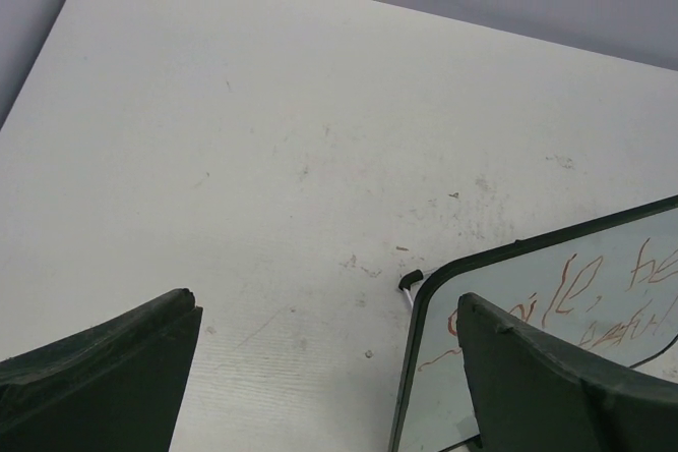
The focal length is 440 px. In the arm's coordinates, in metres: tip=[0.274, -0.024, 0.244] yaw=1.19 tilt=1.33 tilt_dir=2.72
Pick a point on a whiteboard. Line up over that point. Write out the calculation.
Whiteboard: pixel (610, 282)
Where the gripper would land: (279, 392)
Error right in the image: about 0.190 m
Error up in the image: about 0.051 m
Image right, in the arm's axes = (cos(yaw), sin(yaw)) = (cos(1.19), sin(1.19)) = (0.372, 0.928)
Image up, in the arm's axes = (-sin(yaw), cos(yaw)) = (-0.928, 0.372)
Move = error right * image right + error up * image up = 0.190 * (0.372, 0.928) + 0.051 * (-0.928, 0.372) = (0.023, 0.195) m
New position = tip + move = (0.274, -0.024) + (0.023, 0.195) = (0.297, 0.171) m
Distance to move = sqrt(0.023^2 + 0.195^2) = 0.196 m
Lined up already (within 0.02 m)? 0.196 >= 0.02, so no
